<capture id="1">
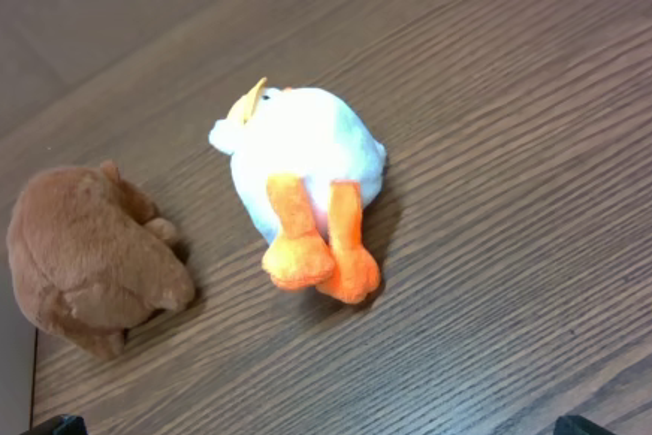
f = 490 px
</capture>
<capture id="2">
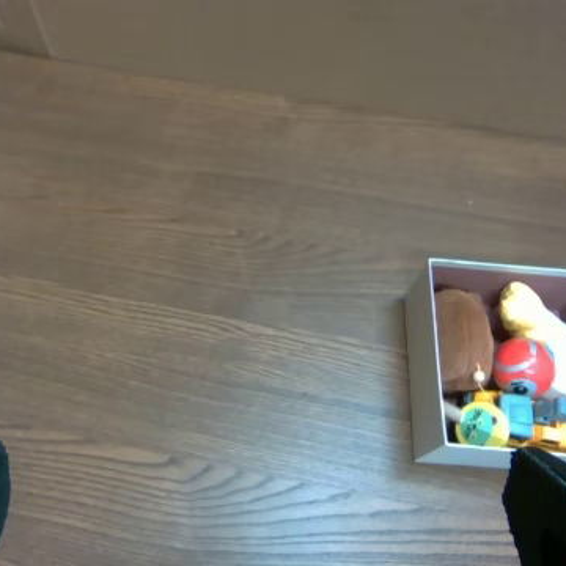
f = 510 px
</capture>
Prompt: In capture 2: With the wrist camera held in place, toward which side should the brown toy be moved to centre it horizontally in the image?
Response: Left

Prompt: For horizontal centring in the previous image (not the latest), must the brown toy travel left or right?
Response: Right

